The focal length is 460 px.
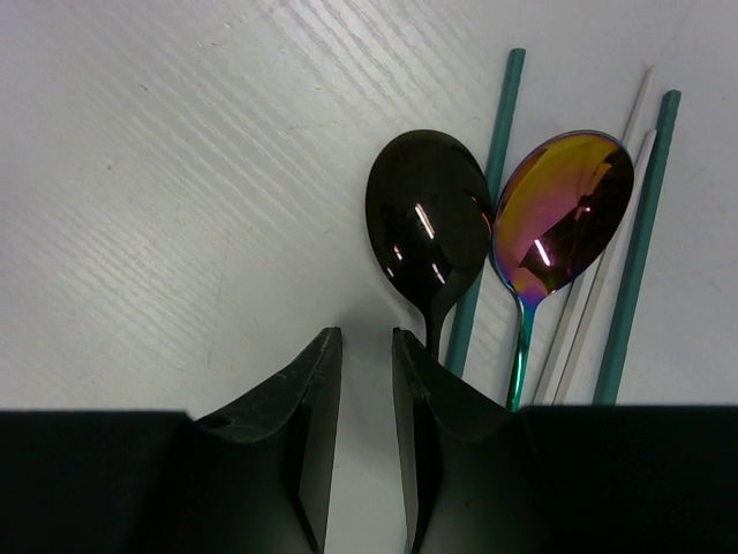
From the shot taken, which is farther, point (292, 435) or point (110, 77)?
point (110, 77)

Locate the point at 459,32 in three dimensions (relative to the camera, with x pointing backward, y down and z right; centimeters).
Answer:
(-13.7, -7.3, 2.9)

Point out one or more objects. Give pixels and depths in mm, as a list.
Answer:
- black spoon (428, 221): 134 mm
- iridescent rainbow spoon (563, 215): 127 mm

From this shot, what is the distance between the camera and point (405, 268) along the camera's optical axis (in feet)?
0.447

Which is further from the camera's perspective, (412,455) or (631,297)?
(631,297)

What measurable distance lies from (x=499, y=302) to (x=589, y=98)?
0.071 metres

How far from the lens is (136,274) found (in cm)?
14.4

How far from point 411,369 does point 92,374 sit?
111 millimetres

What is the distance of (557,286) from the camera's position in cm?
14.2

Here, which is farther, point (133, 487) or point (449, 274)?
point (449, 274)

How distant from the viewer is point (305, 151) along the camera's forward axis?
0.140 m

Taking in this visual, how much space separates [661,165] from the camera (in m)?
0.146

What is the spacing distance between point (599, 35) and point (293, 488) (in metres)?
0.153

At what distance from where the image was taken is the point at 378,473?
163mm

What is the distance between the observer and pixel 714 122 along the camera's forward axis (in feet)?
0.481

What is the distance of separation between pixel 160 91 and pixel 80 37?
0.087 ft

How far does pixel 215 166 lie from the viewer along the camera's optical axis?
140 mm

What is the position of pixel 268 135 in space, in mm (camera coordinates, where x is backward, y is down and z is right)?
(-139, -43, -30)
